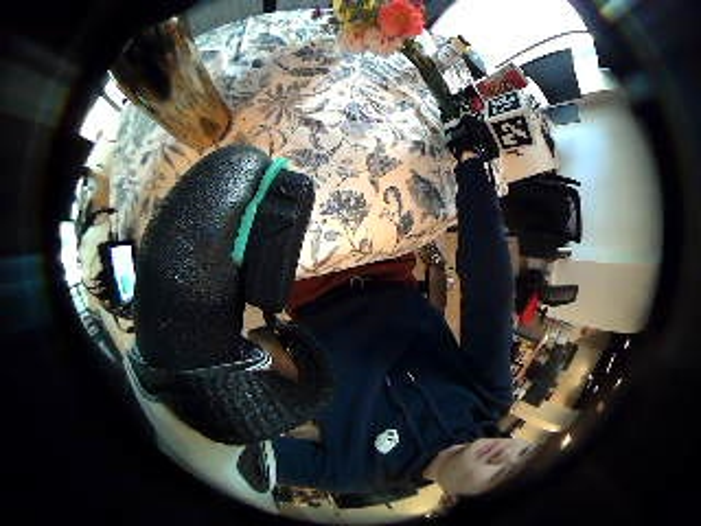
depth of the spot at x=395, y=84
[cm] 31.5 centimeters
